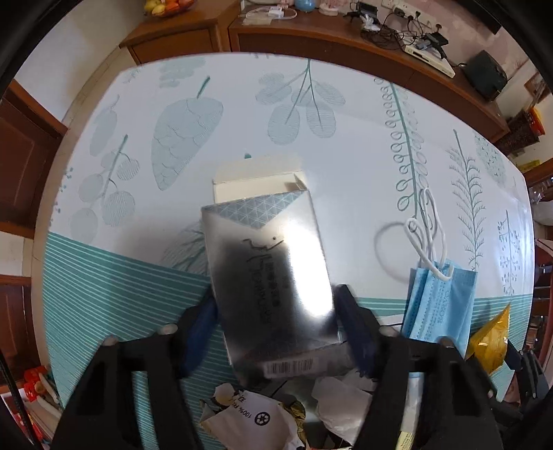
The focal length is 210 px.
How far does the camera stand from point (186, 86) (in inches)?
5.66

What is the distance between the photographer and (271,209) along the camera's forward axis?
4.30 inches

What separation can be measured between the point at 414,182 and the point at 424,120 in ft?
0.269

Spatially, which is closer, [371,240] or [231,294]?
[231,294]

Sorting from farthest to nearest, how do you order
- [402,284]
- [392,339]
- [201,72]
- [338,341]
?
1. [201,72]
2. [402,284]
3. [338,341]
4. [392,339]

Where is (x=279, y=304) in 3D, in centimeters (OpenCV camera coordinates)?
(0.2, 3.4, 10.1)

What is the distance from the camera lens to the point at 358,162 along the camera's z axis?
5.31 inches

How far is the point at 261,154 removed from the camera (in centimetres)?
13.3

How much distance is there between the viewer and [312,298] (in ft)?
0.339

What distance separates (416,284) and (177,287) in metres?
0.155

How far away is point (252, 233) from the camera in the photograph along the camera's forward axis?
10.6 centimetres

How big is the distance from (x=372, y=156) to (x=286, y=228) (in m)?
0.088

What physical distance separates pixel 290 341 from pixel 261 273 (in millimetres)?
38

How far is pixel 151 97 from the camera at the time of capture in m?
0.142

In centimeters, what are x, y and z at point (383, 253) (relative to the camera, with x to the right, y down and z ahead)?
(6.9, 1.2, 12.5)

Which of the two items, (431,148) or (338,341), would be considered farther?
(431,148)

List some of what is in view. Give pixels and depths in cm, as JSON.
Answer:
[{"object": "counter", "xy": [346, 138], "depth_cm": 13.8}, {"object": "folded blue face mask", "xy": [439, 301], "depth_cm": 10.8}, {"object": "silver box", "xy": [270, 270], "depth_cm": 10.4}]

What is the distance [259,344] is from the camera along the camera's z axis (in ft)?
0.320
